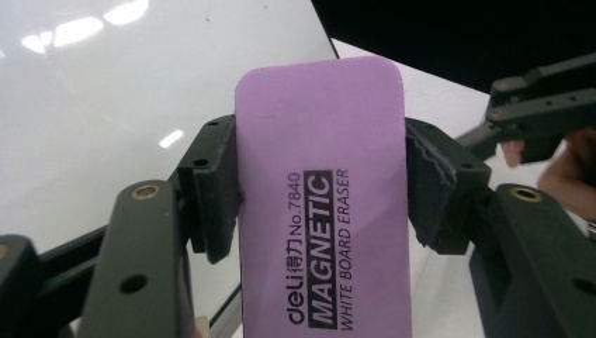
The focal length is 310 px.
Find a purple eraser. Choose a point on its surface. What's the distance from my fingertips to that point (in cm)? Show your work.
Where the fingertips would meet: pixel (311, 155), depth: about 10.8 cm
Purple eraser: pixel (324, 220), depth: about 9.9 cm
Forward = object depth - fingertip depth = 9.9 - 10.8 = -0.9 cm
Right of the fingertips: about 0.4 cm
Down from the fingertips: about 2.1 cm
Distance = sqrt(forward^2 + right^2 + down^2) = sqrt((-0.9)^2 + 0.4^2 + 2.1^2) = 2.3 cm
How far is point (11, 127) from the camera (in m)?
0.119
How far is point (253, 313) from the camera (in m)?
0.101
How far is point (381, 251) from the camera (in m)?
0.096
